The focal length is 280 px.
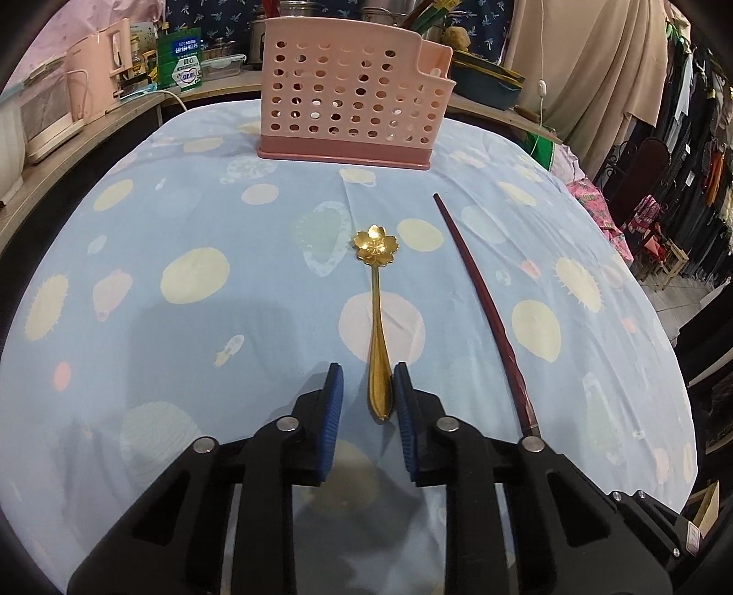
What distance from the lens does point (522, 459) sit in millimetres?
59

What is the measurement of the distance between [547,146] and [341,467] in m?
1.068

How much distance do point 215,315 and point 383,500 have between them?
0.121 metres

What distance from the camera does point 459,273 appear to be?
0.180 metres

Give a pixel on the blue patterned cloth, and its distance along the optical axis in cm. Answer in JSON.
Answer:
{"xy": [183, 229], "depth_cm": 16.8}

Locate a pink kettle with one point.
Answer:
(97,69)

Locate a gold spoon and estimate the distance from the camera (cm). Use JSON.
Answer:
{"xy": [379, 320], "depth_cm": 14.8}

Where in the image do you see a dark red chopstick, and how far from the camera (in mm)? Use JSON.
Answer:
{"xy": [489, 306], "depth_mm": 166}

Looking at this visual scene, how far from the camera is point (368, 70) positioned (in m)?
0.186

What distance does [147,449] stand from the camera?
84 mm

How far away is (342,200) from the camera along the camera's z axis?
210 millimetres

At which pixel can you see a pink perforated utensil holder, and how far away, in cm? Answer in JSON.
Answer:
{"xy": [348, 97], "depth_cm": 20.7}

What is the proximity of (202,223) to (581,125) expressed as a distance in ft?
4.884

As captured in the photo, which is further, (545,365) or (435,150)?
(435,150)

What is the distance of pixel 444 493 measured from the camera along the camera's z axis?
3.82 inches

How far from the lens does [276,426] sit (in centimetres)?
7.5

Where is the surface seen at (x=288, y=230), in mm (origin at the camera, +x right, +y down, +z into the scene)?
(-53, -44, 180)

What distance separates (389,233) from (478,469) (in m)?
0.162

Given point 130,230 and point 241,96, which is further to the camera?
point 241,96

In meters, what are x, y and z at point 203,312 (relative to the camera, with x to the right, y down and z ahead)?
(-0.088, 0.008, 0.133)

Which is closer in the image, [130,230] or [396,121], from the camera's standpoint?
[130,230]

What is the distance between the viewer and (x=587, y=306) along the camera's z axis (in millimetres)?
186
